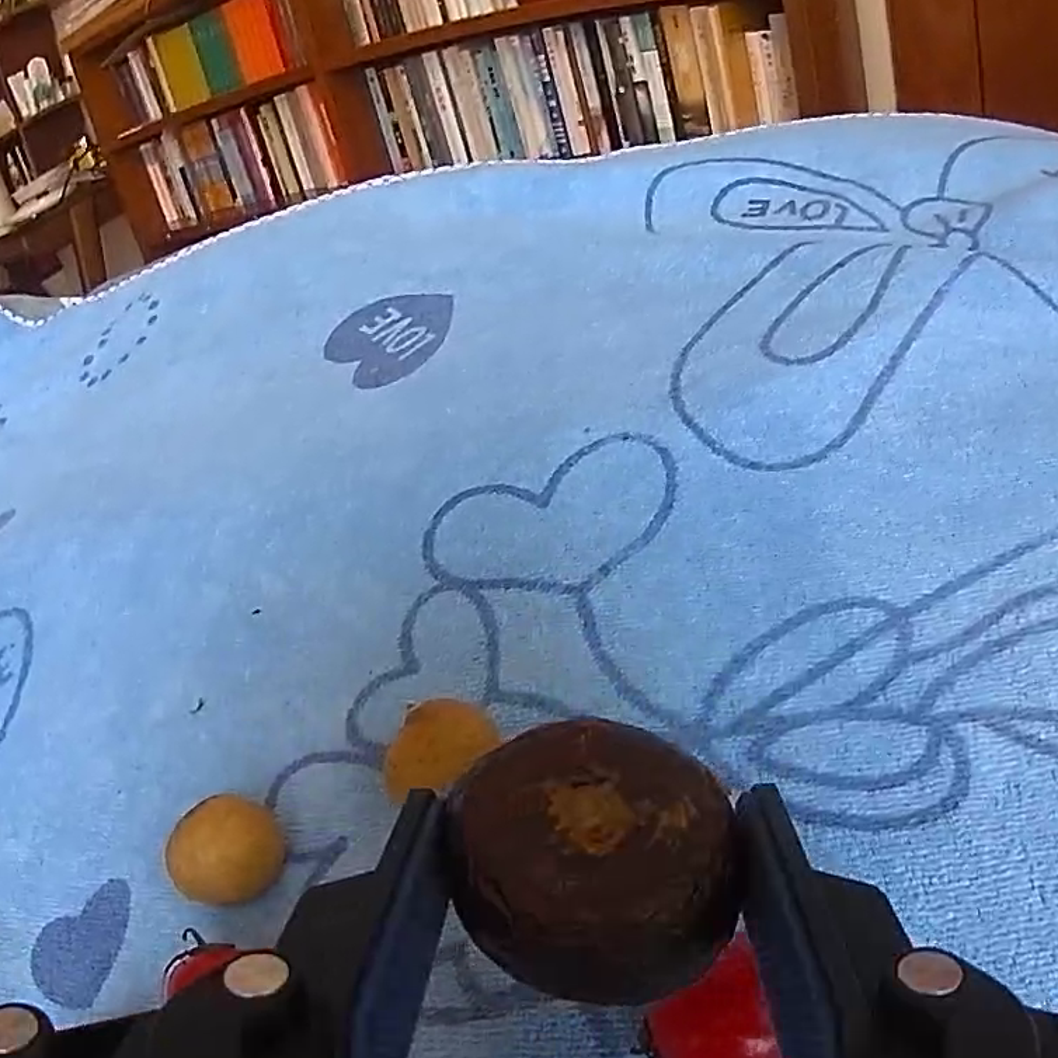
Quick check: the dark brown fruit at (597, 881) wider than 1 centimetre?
Yes

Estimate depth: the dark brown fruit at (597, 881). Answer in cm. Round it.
10

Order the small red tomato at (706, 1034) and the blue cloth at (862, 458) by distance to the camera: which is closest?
small red tomato

